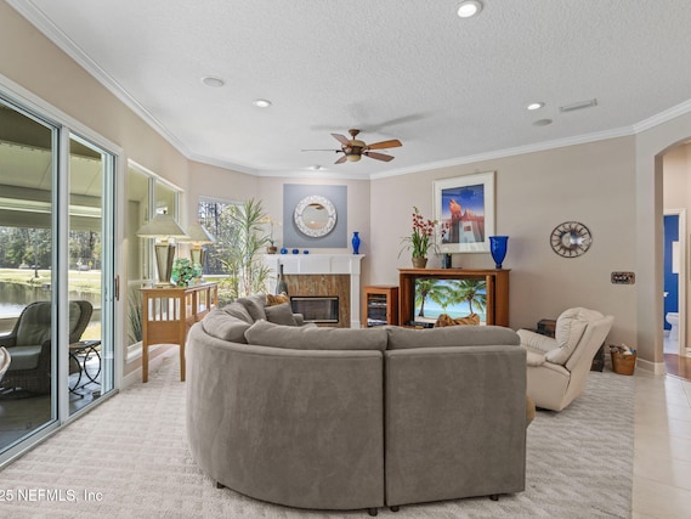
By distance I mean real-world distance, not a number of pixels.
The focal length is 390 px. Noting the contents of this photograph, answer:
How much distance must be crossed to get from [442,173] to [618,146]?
2.42 meters

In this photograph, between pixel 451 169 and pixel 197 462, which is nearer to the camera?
pixel 197 462

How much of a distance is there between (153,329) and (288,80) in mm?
2837

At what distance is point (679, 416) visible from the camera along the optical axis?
10.7ft

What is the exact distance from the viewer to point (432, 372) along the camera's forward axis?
1.99m

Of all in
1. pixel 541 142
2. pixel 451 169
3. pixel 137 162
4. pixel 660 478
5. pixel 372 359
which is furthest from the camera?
pixel 451 169

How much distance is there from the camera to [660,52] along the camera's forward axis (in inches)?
118

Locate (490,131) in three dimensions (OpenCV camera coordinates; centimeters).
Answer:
(182, -160, 490)

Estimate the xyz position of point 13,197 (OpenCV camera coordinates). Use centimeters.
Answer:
(-220, -41, 270)

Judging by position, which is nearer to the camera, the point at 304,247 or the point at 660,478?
the point at 660,478

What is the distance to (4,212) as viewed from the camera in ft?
8.56

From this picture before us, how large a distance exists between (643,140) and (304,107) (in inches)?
157

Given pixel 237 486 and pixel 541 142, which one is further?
pixel 541 142

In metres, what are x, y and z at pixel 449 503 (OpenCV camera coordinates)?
(0.55, 1.29, 2.07)

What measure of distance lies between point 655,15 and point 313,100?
9.01 feet

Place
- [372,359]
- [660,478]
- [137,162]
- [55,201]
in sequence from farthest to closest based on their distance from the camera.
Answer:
1. [137,162]
2. [55,201]
3. [660,478]
4. [372,359]

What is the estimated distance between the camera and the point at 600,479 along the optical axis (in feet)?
7.47

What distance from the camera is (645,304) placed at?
453 centimetres

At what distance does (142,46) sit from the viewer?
120 inches

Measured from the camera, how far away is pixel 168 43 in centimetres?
297

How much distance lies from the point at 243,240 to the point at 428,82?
4.15m

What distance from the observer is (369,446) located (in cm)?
195

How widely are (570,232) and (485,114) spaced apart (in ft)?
6.73
